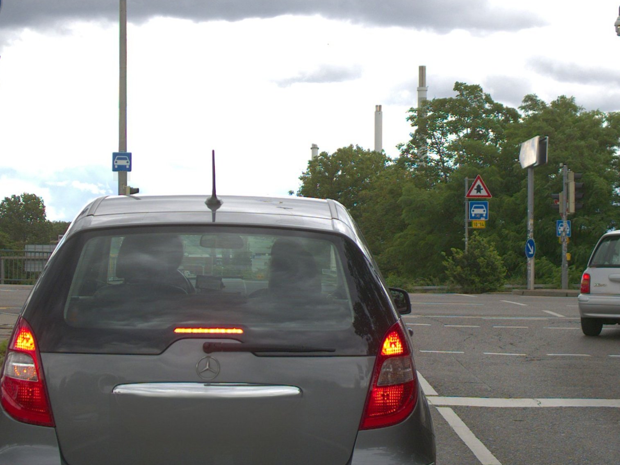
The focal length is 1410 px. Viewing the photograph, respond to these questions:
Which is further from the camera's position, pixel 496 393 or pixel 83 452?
pixel 496 393

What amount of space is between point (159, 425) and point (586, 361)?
10.8m

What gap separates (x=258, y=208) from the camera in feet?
18.1

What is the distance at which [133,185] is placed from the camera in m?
46.1

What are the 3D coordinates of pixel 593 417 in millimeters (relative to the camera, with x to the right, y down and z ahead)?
(2142, 1388, 10657)

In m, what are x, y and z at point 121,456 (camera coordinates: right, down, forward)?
(-0.67, 0.79, 4.97)

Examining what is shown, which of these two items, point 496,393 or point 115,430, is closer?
point 115,430

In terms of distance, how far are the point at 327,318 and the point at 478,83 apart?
7130 cm

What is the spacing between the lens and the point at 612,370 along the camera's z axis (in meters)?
14.2

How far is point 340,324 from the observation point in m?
5.28

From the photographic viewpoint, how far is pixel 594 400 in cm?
1179

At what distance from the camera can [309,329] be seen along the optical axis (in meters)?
5.22

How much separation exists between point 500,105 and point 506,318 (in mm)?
55203

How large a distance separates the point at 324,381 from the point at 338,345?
0.56 feet

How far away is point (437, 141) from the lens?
75234 millimetres

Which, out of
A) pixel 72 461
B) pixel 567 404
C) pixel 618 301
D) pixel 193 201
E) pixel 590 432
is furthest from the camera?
pixel 618 301

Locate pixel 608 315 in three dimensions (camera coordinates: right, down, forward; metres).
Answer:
(3.73, 1.03, 17.66)

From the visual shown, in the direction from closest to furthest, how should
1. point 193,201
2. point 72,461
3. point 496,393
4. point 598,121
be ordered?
point 72,461 → point 193,201 → point 496,393 → point 598,121

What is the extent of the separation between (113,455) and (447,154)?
232 feet

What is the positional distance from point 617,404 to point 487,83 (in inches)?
2564

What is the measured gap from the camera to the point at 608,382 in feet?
42.9

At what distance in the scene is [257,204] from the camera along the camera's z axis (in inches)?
222

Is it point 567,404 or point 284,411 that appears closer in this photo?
point 284,411
